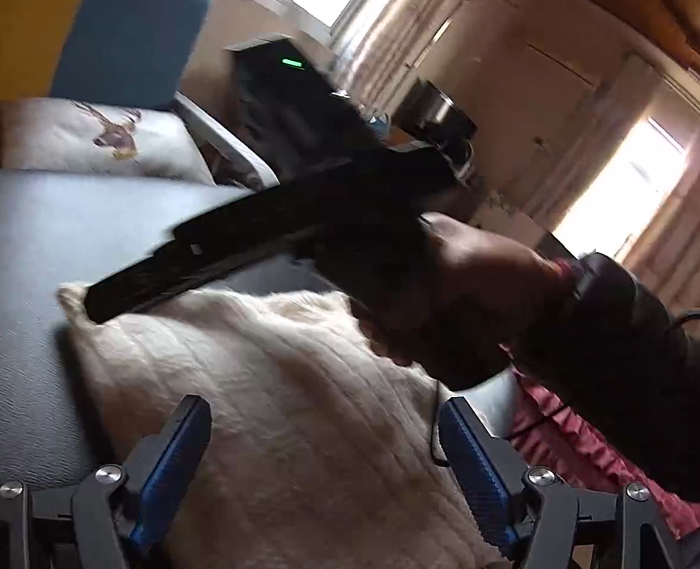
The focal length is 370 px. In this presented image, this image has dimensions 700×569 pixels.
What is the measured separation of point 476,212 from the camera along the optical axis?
2.85 m

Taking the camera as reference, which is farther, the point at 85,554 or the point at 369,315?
the point at 369,315

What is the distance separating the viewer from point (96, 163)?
561 millimetres

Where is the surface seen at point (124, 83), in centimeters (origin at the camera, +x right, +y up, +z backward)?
(-55.2, 51.6, -69.8)

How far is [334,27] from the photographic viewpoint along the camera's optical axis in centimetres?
147.6

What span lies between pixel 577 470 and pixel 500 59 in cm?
300.4

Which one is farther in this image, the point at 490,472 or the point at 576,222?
the point at 576,222

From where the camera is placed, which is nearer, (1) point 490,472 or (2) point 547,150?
(1) point 490,472

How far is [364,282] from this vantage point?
0.18m

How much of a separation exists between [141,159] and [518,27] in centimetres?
320.5

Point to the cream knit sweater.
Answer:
[300,448]

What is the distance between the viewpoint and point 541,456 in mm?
913

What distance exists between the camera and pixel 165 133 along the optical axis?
28.77 inches

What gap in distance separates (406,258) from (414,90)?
2.40 m

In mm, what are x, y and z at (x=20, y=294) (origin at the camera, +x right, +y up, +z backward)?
(-230, -5, -181)

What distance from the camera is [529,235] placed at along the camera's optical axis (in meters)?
2.71

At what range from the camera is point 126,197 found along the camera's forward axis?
35.8 centimetres
